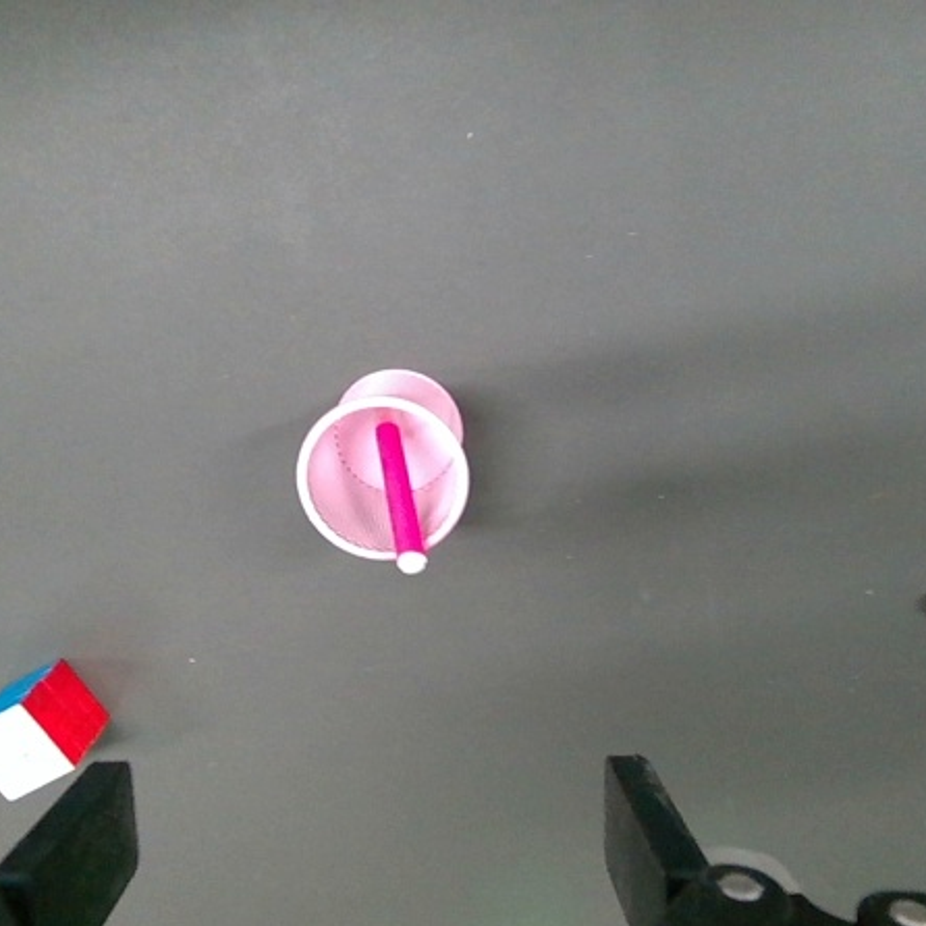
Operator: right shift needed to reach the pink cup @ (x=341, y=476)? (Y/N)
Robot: N.
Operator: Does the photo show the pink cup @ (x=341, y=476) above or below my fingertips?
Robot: The pink cup @ (x=341, y=476) appears above the fingertips in the photo.
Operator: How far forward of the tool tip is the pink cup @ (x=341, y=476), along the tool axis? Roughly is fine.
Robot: It's 33 centimetres.
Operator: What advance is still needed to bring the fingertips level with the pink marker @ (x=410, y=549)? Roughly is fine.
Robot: Roughly 26 centimetres.
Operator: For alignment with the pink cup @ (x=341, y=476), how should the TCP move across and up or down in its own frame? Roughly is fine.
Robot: Move the gripper 4 centimetres to the left and 5 centimetres up.
